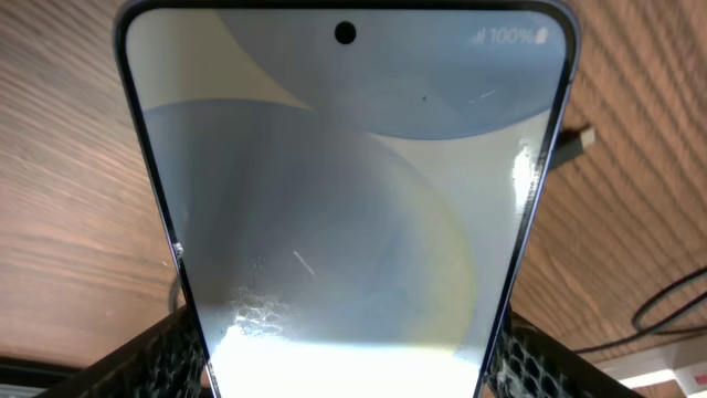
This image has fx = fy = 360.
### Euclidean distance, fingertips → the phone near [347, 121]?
5.7 centimeters.

